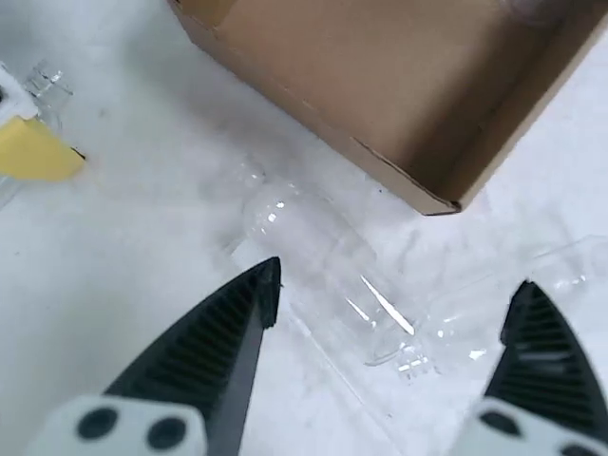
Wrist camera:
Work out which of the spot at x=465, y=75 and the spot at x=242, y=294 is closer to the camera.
The spot at x=242, y=294
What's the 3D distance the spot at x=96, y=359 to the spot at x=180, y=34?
173 millimeters
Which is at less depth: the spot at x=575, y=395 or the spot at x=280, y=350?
The spot at x=575, y=395
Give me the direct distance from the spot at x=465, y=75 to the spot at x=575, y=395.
181 millimeters
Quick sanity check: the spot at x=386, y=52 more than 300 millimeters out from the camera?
No
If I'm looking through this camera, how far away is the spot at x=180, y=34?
224 millimeters
